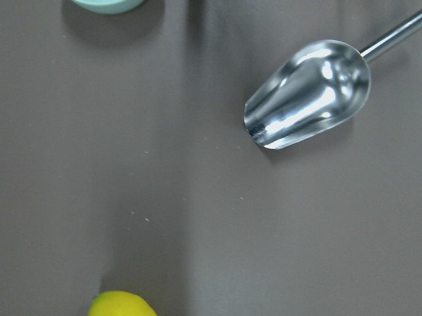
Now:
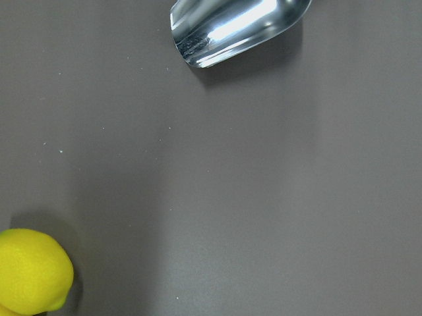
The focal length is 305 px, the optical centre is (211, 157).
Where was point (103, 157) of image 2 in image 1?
[184, 224]
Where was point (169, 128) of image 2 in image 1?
[241, 198]
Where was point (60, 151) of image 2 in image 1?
[146, 219]
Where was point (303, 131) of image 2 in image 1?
[357, 201]
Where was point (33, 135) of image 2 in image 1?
[123, 205]
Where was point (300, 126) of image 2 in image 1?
[354, 196]
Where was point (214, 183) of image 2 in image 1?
[281, 247]
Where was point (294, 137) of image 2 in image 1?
[349, 206]
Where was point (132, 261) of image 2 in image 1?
out of view
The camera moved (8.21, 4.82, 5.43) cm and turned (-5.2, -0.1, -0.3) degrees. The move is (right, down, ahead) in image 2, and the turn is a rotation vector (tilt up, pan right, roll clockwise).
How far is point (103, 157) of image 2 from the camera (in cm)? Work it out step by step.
Match in image 1: (184, 224)
Lens distortion: small
Corrected for the turn = (184, 224) rotated by (5.2, 0.1, 0.3) degrees = (185, 195)
Disparity in x = 185 − 103 = 82 px
Pixels from centre = 185 − 211 = -26 px
Depth = (focal length × move right − pixels from centre × move ahead) ÷ disparity = (305 × 8.21 − (-26) × 5.43) ÷ 82 = (2504.05 − (-141.18)) ÷ 82 = 2645.23 ÷ 82 = 32.3 cm
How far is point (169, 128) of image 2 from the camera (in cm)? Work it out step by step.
Match in image 1: (241, 198)
Lens distortion: small
Corrected for the turn = (241, 198) rotated by (5.2, 0.1, 0.3) degrees = (241, 170)
Disparity in x = 241 − 169 = 72 px
Pixels from centre = 241 − 211 = 30 px
Depth = (focal length × move right − pixels from centre × move ahead) ÷ disparity = (305 × 8.21 − 30 × 5.43) ÷ 72 = (2504.05 − 162.9) ÷ 72 = 2341.15 ÷ 72 = 32.5 cm
